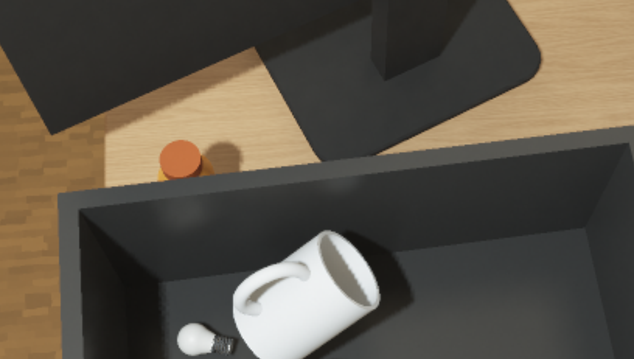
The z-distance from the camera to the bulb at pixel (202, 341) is 0.882 metres.
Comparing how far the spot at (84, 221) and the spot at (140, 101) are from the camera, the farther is the spot at (140, 101).
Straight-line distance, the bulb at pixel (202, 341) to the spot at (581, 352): 0.295 metres.
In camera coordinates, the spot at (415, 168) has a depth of 0.775 metres.
